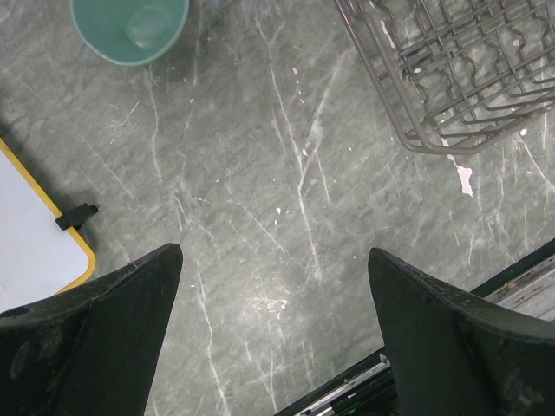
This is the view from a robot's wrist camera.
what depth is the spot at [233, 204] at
Roughly 362 millimetres.
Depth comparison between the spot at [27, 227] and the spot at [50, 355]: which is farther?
The spot at [27, 227].
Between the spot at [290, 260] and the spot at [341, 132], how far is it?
Roughly 149 millimetres.
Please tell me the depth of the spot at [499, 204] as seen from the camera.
Roughly 387 millimetres.
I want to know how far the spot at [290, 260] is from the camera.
Roughly 378 millimetres.
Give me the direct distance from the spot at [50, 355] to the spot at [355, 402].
Roughly 424 millimetres.
